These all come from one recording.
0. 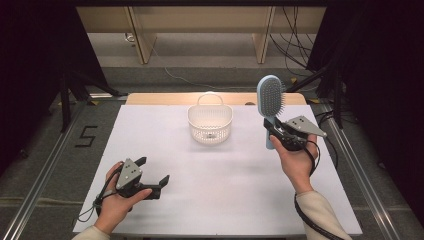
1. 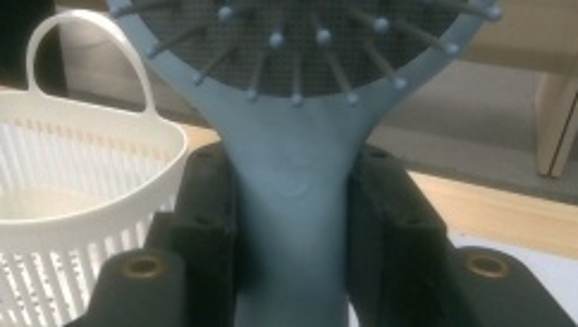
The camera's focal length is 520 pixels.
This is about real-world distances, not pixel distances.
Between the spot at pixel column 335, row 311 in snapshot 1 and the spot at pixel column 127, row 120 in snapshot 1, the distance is 9.3 inches.
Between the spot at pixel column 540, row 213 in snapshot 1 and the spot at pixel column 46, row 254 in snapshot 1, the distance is 15.1 inches.
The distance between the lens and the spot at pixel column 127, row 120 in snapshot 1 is 11.8 inches.
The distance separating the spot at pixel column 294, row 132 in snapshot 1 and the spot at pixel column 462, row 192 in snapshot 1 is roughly 16.1 inches.
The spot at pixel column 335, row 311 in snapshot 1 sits 3.7 inches from the camera.
